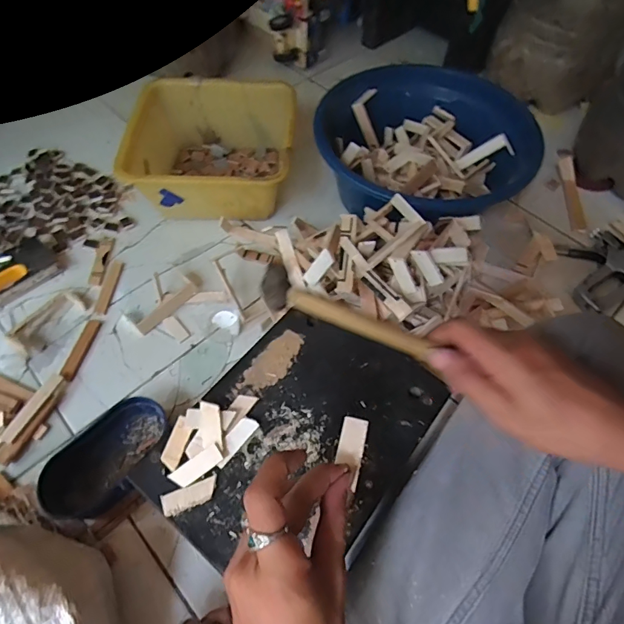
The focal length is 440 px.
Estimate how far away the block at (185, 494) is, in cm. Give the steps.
Edges: (162, 508), (216, 486)
Actual size ≈ 5.4 cm
Size in the image = √((216 - 162)² + (508 - 486)²) = 58 px
Depth = focal length · actual size / size in the image = 440 · 5.4 / 58 = 41.0 cm
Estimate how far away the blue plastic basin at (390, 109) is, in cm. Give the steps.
Edges: (314, 138), (544, 140)
Actual size ≈ 39.6 cm
Size in the image = √((544 - 314)² + (140 - 138)²) = 230 px
Depth = focal length · actual size / size in the image = 440 · 39.6 / 230 = 75.8 cm
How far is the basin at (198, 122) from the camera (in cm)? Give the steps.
Edges: (116, 151), (292, 150)
Actual size ≈ 31.1 cm
Size in the image = √((292 - 116)² + (151 - 150)²) = 176 px
Depth = focal length · actual size / size in the image = 440 · 31.1 / 176 = 77.8 cm
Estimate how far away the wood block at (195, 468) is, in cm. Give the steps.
Edges: (175, 483), (219, 450)
Actual size ≈ 5.3 cm
Size in the image = √((219 - 175)² + (483 - 450)²) = 55 px
Depth = focal length · actual size / size in the image = 440 · 5.3 / 55 = 42.4 cm
